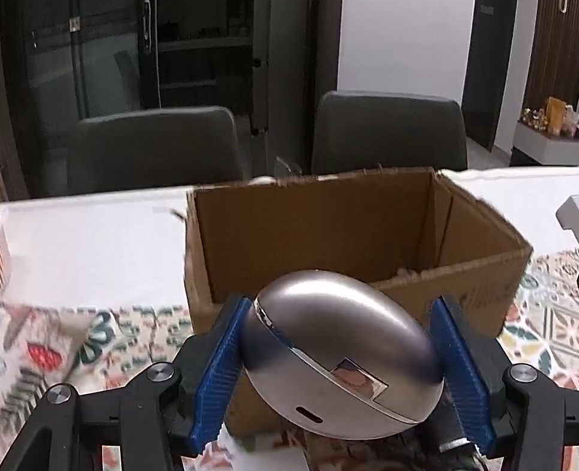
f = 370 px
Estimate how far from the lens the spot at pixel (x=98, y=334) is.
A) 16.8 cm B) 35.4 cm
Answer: B
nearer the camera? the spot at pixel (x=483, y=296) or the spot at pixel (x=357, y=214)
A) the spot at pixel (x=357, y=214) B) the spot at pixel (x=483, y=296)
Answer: B
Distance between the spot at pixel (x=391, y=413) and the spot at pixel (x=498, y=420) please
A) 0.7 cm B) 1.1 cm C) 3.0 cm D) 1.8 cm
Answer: C
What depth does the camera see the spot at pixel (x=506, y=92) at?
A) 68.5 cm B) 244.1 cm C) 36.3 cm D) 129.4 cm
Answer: B
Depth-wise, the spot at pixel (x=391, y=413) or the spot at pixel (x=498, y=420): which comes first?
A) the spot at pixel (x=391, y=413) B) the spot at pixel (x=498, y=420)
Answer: B
